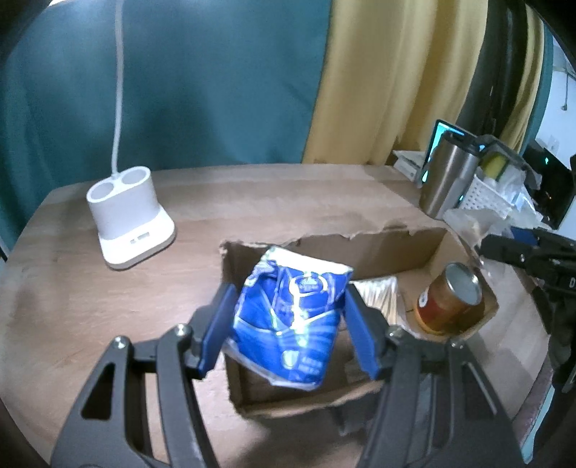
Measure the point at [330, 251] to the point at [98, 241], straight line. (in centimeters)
The direct distance between the point at [330, 251] and the point at [98, 241] works out to 29.7 cm.

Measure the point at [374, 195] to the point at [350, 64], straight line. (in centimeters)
The direct distance between the point at [374, 195] and the point at [350, 64] works out to 25.4 cm.

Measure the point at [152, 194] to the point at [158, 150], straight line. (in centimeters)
The direct distance between the point at [152, 194] and the point at [158, 150] works out to 16.3 cm.

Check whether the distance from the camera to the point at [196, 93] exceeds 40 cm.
no

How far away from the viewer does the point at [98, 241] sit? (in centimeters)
The camera is separated from the point at [98, 241] by 21.9 cm.

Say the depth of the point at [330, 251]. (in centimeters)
The point at [330, 251] sits 19.2 cm from the camera.

